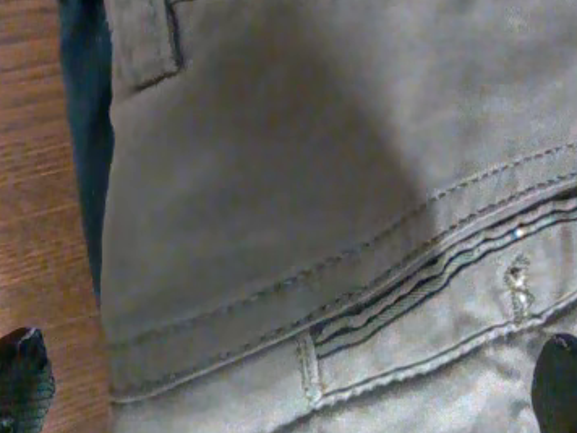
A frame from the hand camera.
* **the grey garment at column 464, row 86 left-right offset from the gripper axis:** 3.7 centimeters to the right
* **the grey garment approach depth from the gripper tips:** 3.8 centimeters
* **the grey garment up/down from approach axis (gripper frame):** 4.0 centimeters up
